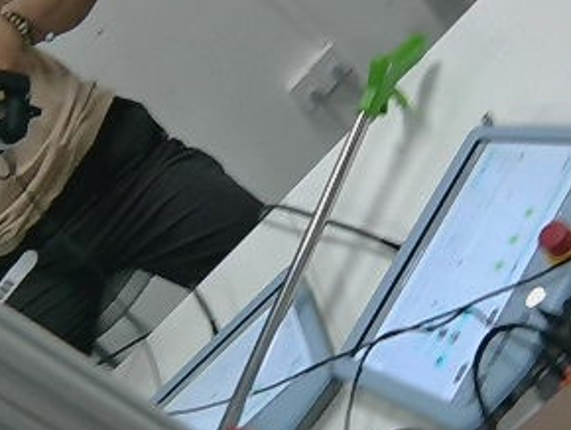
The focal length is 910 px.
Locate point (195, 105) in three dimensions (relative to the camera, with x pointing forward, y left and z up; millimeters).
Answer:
(2466, 243, 296)

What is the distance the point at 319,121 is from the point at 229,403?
65.78 inches

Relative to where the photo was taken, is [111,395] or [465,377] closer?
[111,395]

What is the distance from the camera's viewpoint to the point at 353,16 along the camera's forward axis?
244.2cm

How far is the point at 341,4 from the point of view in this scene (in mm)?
2419

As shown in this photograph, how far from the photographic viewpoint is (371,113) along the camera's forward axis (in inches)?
41.87

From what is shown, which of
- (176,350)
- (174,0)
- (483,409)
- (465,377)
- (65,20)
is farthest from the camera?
(174,0)

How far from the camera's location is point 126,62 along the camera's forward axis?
2.37 m

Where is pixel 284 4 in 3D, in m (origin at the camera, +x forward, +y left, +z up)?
(2.390, 0.003, 0.550)

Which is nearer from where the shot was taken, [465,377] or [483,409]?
[483,409]

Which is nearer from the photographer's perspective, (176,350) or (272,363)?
(272,363)

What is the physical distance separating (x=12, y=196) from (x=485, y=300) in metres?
1.03

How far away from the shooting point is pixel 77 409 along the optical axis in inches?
19.20

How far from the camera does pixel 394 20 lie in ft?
8.09

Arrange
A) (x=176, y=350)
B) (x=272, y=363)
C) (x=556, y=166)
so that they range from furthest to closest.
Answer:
(x=176, y=350) > (x=272, y=363) > (x=556, y=166)

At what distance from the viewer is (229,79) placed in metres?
2.45

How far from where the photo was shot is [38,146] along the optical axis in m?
1.57

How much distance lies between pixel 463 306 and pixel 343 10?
173.2cm

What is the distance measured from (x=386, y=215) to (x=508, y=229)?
234 mm

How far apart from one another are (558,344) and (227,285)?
0.64 metres

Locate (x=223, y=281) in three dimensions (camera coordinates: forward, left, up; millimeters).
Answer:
(1259, 86, -91)

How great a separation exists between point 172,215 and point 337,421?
0.75 meters

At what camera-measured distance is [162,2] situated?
232.5 cm
